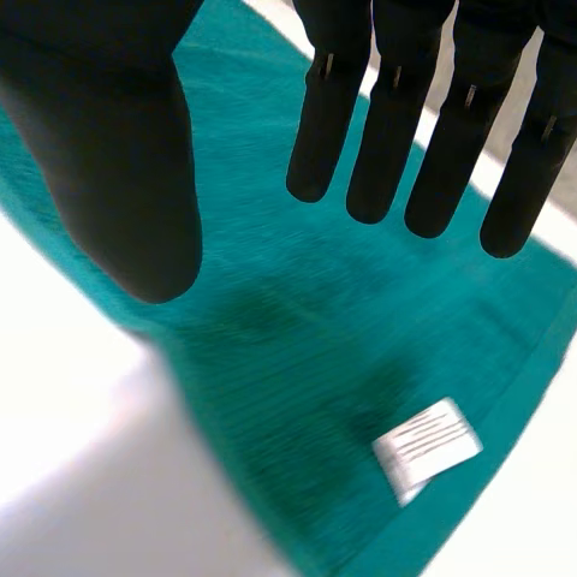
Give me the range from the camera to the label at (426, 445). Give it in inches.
8.2

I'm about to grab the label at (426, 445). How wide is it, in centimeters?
2.6

